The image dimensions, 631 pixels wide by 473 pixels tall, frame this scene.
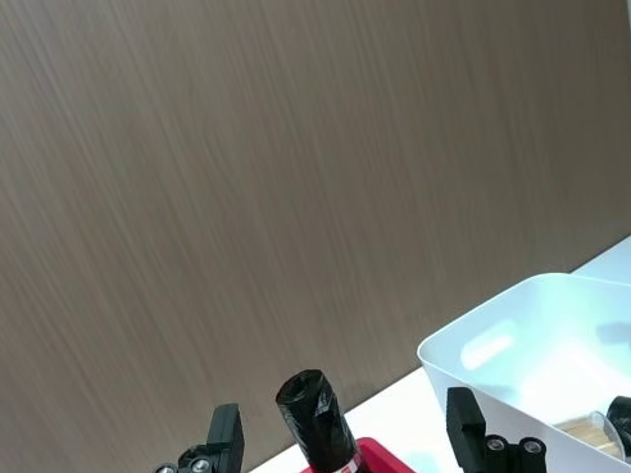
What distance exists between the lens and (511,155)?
69.0 cm

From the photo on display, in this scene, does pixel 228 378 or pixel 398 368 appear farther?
pixel 398 368

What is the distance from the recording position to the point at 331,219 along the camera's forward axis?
1.919 ft

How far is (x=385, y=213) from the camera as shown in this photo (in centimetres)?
61.5

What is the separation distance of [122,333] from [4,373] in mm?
105

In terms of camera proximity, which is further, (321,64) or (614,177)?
(614,177)

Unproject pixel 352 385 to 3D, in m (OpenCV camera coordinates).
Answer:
(0.045, 0.183, 0.617)

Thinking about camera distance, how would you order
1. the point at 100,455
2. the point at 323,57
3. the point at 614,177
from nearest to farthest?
the point at 100,455
the point at 323,57
the point at 614,177

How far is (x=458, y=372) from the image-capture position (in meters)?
0.505

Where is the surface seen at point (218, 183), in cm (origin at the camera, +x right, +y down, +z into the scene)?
(-10.0, -5.4, 52.6)

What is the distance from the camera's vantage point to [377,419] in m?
0.584

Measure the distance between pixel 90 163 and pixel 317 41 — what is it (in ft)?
0.885

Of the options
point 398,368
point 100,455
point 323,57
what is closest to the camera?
point 100,455

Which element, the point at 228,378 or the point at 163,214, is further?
the point at 228,378

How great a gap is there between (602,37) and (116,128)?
693 millimetres

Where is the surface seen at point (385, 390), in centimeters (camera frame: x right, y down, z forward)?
(8.9, 19.5, 63.5)

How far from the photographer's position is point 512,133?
0.687m

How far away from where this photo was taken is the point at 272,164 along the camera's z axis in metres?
0.548

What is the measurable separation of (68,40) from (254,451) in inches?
18.18

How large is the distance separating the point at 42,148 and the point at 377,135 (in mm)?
352

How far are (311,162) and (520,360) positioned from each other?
31.5 cm

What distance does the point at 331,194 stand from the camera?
582 mm

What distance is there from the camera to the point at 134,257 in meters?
0.496
